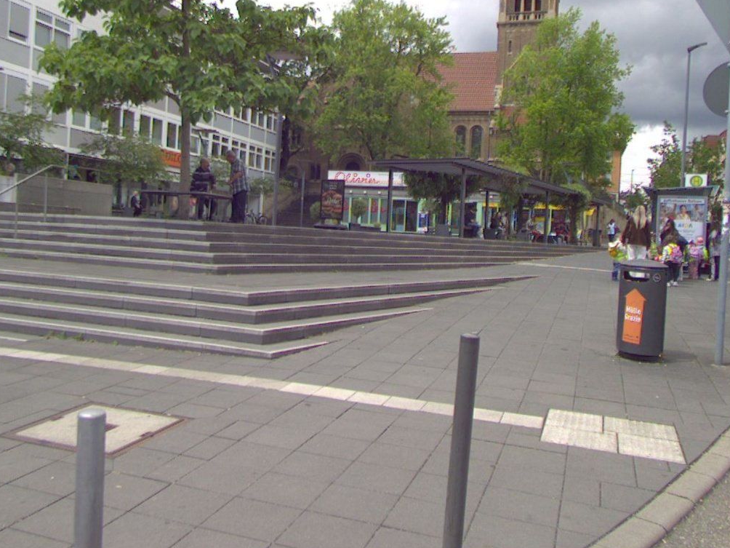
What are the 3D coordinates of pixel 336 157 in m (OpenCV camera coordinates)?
(-3.03, -11.48, 73.48)

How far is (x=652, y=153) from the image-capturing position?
34.3 meters

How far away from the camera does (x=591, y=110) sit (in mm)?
55295

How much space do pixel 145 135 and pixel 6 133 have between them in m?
14.4

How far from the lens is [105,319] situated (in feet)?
27.1

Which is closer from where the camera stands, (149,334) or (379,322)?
(149,334)

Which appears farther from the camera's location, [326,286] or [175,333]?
[326,286]

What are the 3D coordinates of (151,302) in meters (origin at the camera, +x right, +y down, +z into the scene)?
(-2.55, 0.33, 8.43)

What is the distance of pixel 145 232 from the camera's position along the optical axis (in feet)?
39.7

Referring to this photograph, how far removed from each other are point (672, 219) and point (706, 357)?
11.5 metres

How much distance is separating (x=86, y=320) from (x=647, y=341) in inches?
247

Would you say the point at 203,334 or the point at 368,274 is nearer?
the point at 203,334

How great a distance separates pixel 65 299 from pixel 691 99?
86.4 feet

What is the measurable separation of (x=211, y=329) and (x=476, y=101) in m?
74.8

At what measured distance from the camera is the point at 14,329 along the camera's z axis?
8249mm

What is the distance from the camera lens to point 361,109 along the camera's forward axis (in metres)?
57.4

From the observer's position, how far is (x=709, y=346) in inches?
350

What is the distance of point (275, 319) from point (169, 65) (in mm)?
5141

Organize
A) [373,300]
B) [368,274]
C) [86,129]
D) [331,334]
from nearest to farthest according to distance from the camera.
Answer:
[331,334] → [373,300] → [368,274] → [86,129]

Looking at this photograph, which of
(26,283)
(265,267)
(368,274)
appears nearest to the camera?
(26,283)

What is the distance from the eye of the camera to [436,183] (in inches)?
1144

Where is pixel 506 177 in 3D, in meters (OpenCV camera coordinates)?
(5.34, -3.60, 28.15)

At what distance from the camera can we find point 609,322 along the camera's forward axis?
1056 cm
